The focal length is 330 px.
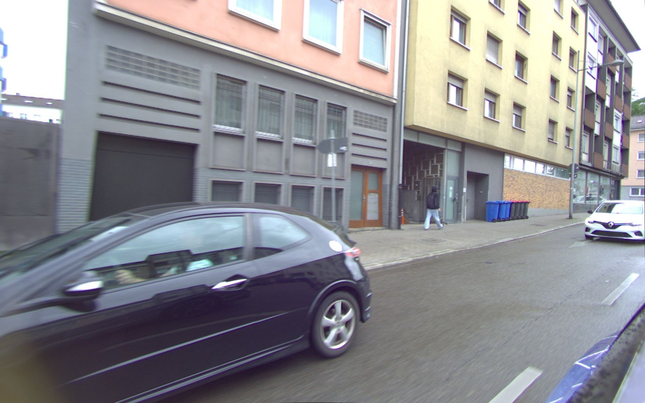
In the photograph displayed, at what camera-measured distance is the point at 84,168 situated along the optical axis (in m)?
7.15

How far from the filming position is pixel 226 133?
9.11 meters

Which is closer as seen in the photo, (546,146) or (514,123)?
(514,123)

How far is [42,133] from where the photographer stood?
22.2ft

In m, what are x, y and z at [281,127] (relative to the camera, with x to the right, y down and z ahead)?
(-1.11, -2.06, 10.16)

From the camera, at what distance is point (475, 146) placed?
16.7 meters

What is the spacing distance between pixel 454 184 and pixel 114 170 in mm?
14009

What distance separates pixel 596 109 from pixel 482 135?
1862 cm

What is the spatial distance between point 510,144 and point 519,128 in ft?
4.69

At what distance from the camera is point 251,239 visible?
409cm

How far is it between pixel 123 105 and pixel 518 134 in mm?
19286

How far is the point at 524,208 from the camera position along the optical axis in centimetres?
1908

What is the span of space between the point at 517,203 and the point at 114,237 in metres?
20.5

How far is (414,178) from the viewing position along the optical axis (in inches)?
680

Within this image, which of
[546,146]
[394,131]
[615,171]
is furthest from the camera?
[615,171]

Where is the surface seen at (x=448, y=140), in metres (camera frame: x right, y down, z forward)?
(6.15, -2.62, 15.74)

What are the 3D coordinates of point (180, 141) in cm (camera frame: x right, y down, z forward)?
(-350, -138, 850)

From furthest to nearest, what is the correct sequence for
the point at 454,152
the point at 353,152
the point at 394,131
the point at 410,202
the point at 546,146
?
the point at 546,146 → the point at 410,202 → the point at 454,152 → the point at 394,131 → the point at 353,152

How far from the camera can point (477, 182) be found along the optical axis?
60.8ft

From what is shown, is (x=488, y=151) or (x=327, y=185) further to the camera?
(x=488, y=151)

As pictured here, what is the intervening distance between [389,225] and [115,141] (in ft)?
31.3

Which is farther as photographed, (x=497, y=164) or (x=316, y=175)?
(x=497, y=164)

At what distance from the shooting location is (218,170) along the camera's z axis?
29.4 feet
